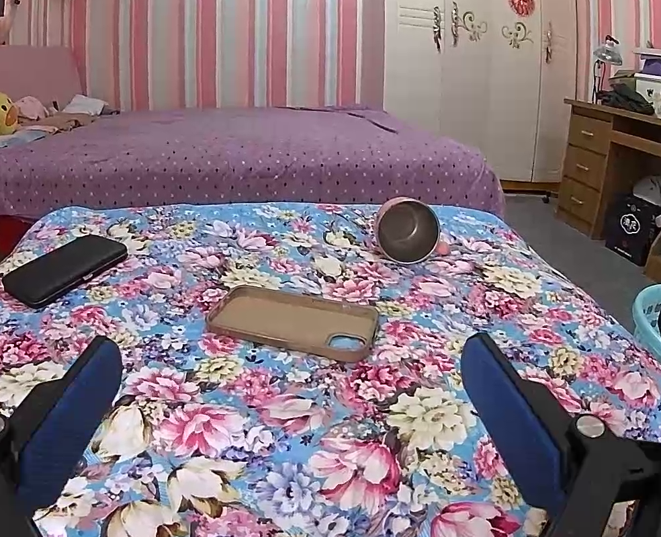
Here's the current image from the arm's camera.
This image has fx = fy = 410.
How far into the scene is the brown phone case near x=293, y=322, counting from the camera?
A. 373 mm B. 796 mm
A
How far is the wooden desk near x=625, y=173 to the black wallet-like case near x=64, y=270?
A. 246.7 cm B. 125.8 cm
A
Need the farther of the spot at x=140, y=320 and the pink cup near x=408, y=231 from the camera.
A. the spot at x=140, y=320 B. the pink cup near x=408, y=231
B
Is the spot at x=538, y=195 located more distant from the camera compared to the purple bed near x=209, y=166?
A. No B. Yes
B
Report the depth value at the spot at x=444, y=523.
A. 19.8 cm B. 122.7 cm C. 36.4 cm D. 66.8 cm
A
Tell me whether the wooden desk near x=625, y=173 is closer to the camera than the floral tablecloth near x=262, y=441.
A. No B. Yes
A
